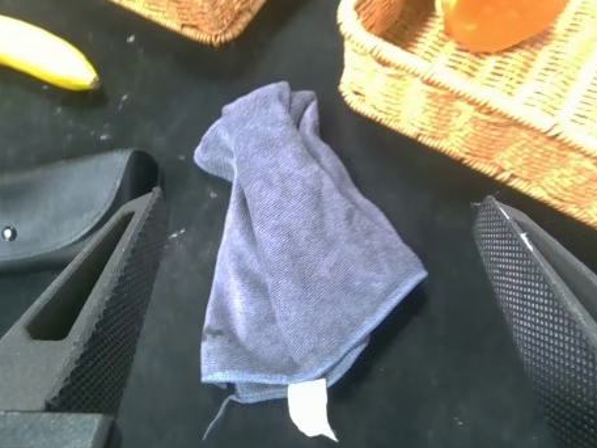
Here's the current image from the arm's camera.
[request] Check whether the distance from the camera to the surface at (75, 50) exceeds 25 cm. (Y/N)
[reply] Y
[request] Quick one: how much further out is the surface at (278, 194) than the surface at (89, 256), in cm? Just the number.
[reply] 14.9
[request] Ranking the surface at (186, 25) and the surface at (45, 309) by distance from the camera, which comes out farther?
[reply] surface at (186, 25)
